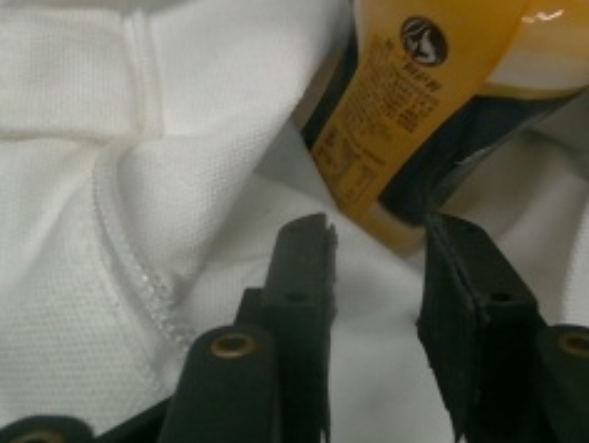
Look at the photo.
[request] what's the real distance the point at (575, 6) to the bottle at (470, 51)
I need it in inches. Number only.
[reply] 0.7
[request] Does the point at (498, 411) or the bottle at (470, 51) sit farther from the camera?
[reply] bottle at (470, 51)
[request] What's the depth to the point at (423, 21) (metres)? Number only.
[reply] 0.100
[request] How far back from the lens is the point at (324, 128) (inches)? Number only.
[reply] 6.4
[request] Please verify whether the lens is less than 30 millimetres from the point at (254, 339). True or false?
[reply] False.
